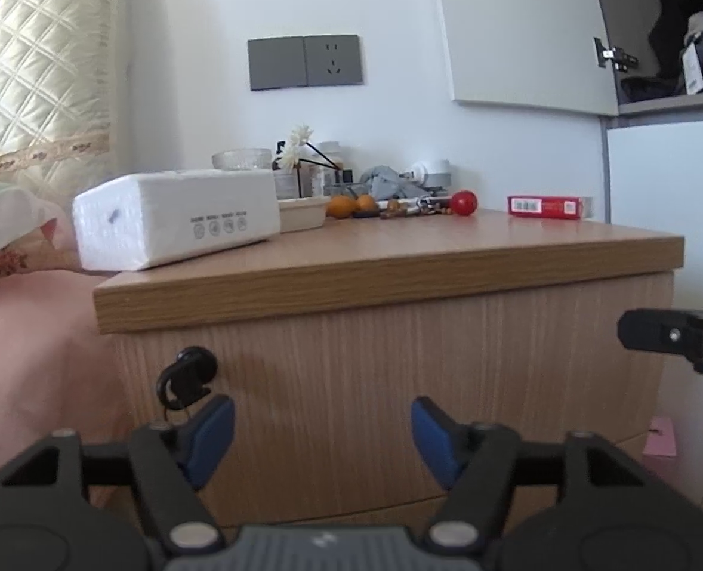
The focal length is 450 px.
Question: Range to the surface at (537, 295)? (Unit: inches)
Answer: The photo places the surface at (537, 295) at a depth of 9.8 in.

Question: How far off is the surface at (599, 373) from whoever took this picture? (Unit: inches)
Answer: In this image, the depth of the surface at (599, 373) is roughly 10.6 in.

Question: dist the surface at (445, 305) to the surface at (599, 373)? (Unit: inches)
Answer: The estimated distance from the surface at (599, 373) to the surface at (445, 305) is 5.3 in.

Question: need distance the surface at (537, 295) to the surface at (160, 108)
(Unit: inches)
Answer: Between the surface at (537, 295) and the surface at (160, 108), the distance is 23.7 in.

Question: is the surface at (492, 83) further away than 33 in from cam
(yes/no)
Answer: No

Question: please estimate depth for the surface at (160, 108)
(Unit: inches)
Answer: The z-distance from the camera to the surface at (160, 108) is 23.5 in.

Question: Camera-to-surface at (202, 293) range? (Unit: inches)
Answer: The camera depth at the surface at (202, 293) is 8.4 in.

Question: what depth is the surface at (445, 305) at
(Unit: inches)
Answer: By my estimate, the surface at (445, 305) is 9.5 in from the camera.

